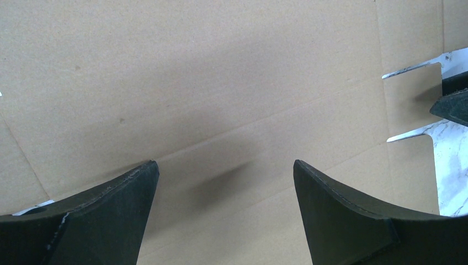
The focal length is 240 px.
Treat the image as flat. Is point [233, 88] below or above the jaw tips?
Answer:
above
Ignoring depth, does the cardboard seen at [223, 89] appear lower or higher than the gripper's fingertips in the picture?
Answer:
higher
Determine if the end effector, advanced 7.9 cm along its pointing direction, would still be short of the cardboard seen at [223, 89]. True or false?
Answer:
false
